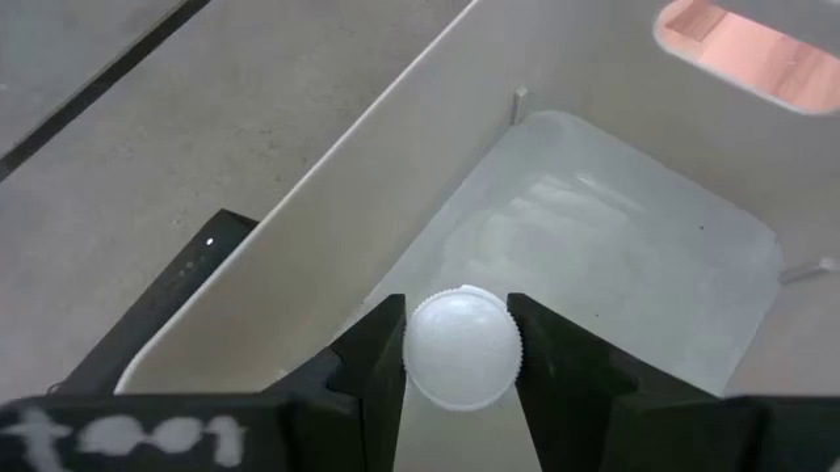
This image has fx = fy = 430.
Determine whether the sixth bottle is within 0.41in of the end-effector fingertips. No.
